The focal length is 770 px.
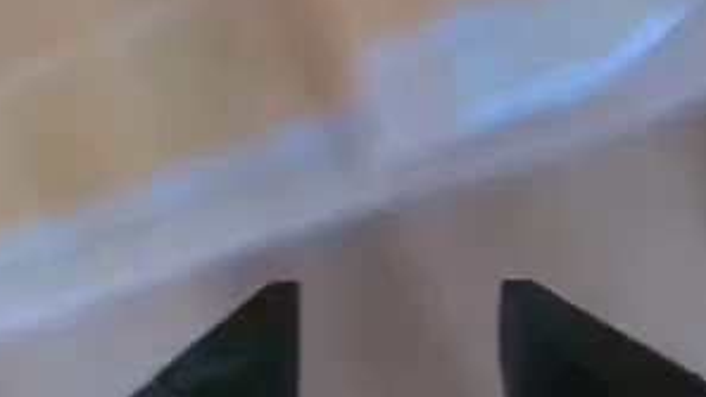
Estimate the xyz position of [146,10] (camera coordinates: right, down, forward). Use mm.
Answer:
(-42, -38, 154)

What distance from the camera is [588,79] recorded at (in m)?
0.146

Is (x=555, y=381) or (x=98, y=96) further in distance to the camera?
(x=98, y=96)

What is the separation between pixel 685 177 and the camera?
0.149 metres

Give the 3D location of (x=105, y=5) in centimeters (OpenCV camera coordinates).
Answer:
(-5.0, -3.9, 15.5)

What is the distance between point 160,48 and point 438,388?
0.300ft

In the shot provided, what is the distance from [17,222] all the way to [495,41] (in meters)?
0.109

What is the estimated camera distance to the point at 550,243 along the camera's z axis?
155 millimetres

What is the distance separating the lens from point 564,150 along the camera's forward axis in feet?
0.494

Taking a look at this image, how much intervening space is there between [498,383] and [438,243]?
32 mm

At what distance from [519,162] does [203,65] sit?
0.066 m

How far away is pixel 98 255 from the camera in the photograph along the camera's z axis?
168mm

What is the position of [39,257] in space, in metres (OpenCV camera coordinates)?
(-0.069, 0.013, 0.169)

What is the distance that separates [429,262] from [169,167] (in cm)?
5.7

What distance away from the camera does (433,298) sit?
16.0cm

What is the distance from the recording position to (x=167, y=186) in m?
0.162

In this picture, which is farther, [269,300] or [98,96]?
[98,96]

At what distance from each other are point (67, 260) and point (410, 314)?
0.076 metres

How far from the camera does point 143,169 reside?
162mm

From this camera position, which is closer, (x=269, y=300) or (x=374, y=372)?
(x=269, y=300)

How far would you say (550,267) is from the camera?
0.156 m
